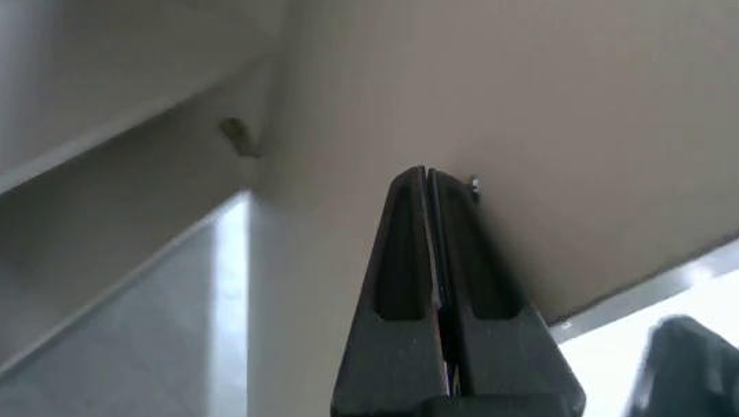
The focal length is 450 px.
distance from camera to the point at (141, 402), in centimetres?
64.1 cm.
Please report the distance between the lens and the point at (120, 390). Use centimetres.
63.8 cm.
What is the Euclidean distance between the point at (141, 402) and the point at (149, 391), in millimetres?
16 mm.
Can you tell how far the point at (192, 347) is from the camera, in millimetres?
696 mm.
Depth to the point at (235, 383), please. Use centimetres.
70.3 cm.
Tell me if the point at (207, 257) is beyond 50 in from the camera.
No.
